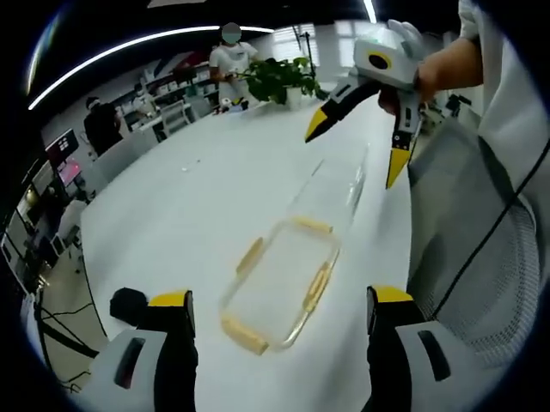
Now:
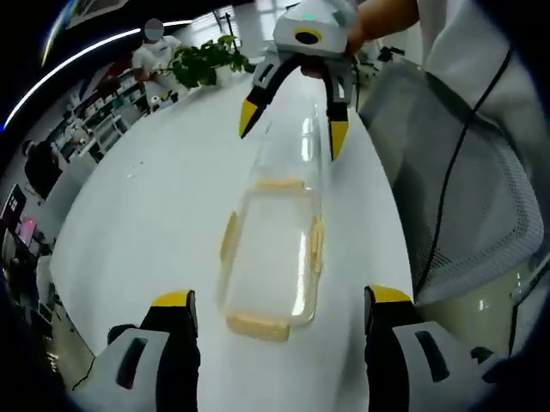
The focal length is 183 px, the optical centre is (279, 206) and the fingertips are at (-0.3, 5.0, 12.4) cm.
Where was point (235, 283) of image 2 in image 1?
[240, 295]
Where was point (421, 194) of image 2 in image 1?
[439, 269]
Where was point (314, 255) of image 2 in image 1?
[310, 296]
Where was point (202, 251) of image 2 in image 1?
[224, 260]
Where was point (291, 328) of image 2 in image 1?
[269, 347]
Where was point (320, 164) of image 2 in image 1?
[354, 214]
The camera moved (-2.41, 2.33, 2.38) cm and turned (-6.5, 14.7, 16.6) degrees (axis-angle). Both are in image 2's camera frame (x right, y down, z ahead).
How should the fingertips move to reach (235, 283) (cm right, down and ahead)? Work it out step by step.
In image 1: (240, 295)
Lens distortion: too large to triangulate
Estimated depth ≈ 19.1 cm
Right of the camera ≈ -5.1 cm
Down from the camera ≈ 8.8 cm
Offset = (right, down, depth) − fingertips = (-5.1, 8.8, 19.1) − (-0.3, 5.0, 12.4) = (-4.8, 3.8, 6.7) cm
Between the fingers? no
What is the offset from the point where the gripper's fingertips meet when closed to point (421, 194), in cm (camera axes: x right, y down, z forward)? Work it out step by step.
In image 1: (439, 269)
Lens distortion: too large to triangulate
Estimated depth ≈ 21.4 cm
Right of the camera ≈ 21.4 cm
Down from the camera ≈ -1.9 cm
Offset = (right, down, depth) − fingertips = (21.4, -1.9, 21.4) − (-0.3, 5.0, 12.4) = (21.7, -6.9, 9.0) cm
Between the fingers? no
